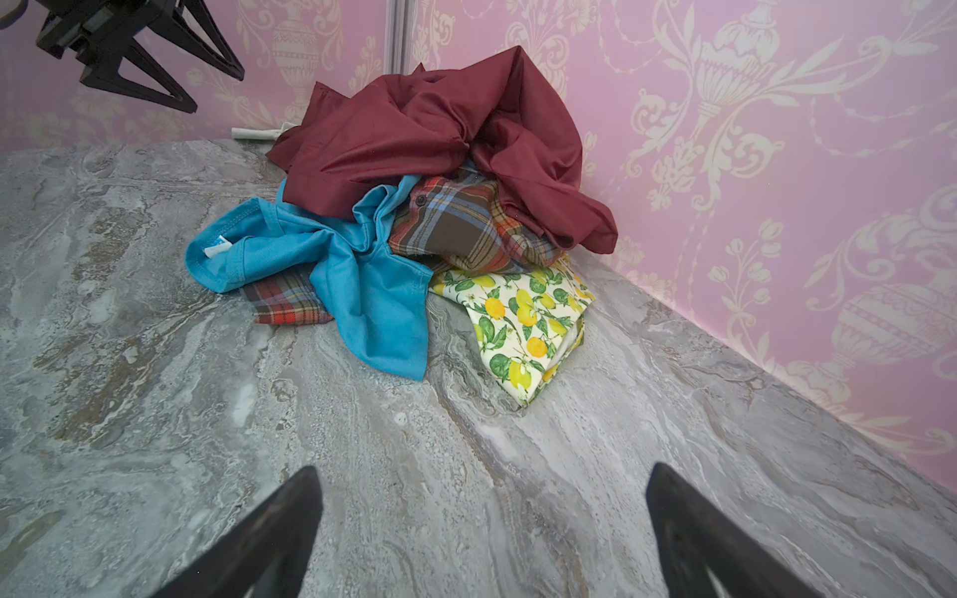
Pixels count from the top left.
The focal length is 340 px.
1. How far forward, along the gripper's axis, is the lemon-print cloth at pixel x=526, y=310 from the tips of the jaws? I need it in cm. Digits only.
24
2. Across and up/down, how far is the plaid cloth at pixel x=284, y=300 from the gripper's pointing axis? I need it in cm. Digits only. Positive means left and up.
[18, -6]
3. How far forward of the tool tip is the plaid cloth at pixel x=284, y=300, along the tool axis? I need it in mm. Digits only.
214
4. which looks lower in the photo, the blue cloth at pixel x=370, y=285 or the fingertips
the fingertips
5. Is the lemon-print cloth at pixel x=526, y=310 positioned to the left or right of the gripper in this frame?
right
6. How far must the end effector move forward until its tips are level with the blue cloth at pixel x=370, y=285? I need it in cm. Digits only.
25
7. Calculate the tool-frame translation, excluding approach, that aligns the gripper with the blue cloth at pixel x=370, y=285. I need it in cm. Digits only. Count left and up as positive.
[11, -6]
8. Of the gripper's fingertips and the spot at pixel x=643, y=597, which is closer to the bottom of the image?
the spot at pixel x=643, y=597
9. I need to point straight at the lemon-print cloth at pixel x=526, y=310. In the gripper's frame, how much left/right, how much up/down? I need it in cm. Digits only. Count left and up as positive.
[-5, -9]
